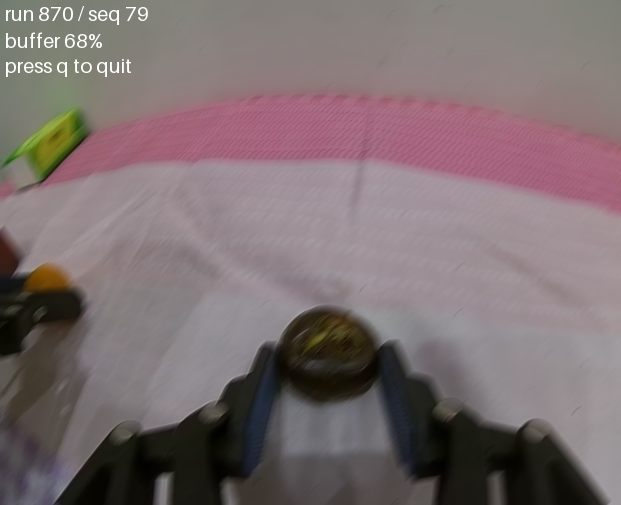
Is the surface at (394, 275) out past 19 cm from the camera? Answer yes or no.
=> no
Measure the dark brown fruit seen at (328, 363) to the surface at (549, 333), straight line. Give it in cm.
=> 11.2 cm
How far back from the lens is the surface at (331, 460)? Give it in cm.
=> 9.3 cm
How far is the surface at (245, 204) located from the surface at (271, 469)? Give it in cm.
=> 15.6 cm
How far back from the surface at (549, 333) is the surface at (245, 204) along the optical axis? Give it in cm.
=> 8.5 cm
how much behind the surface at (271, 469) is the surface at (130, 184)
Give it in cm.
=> 15.1 cm
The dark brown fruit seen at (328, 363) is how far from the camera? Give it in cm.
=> 10.1 cm
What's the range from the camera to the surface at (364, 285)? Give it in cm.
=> 14.5 cm
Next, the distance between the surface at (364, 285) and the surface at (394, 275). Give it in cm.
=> 1.6 cm
